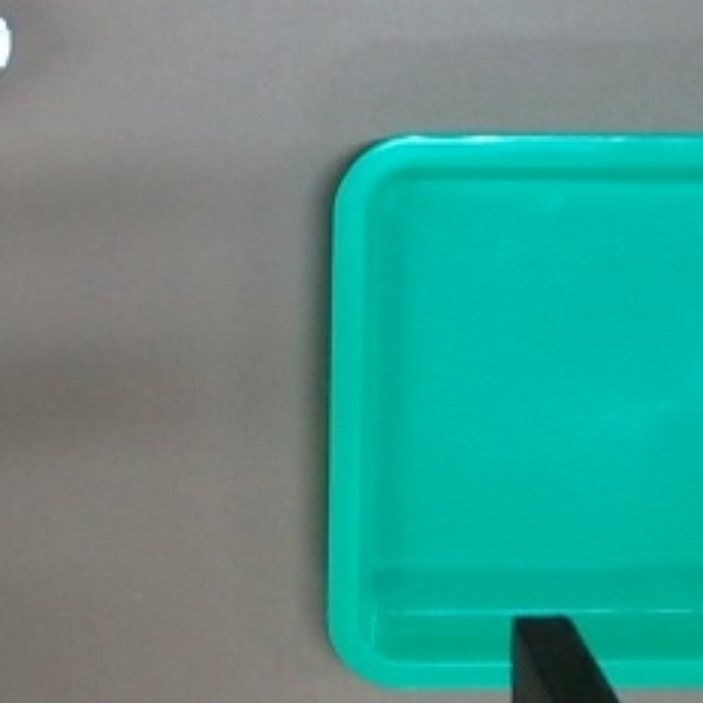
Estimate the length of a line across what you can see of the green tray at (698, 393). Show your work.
Real size ≈ 26.1 cm
Opposite edges: (695, 137), (695, 683)
Apparent size = 683 - 137 = 546 px
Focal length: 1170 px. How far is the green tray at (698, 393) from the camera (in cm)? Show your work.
Depth = focal length · real size / apparent size = 1170 · 26.1 / 546 = 55.9 cm
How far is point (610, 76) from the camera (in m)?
0.541
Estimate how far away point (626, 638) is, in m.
0.563
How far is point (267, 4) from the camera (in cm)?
53.3
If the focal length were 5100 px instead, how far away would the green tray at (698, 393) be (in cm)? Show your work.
Depth = focal length · real size / apparent size = 5100 · 26.1 / 546 = 243.8 cm
